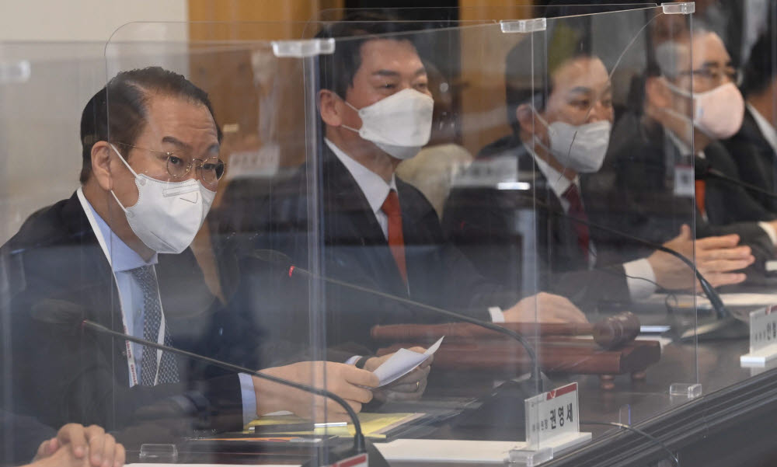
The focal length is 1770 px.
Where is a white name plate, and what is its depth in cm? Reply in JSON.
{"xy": [554, 419], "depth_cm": 246.3}
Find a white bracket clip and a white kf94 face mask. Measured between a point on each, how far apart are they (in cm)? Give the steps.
White bracket clip: at (303, 47), depth ≈ 203.3 cm
White kf94 face mask: at (166, 211), depth ≈ 218.3 cm
Gap in the image plane ≈ 25.6 cm
Depth gap = 218.3 − 203.3 = 15.0 cm
Straight-line distance = √(gap in the image plane² + depth gap²) = √(25.6² + 15.0²) = 29.7 cm
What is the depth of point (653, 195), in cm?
316.2
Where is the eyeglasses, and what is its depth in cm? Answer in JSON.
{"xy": [186, 164], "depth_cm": 215.9}
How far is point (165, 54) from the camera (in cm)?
217.9
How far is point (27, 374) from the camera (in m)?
2.22
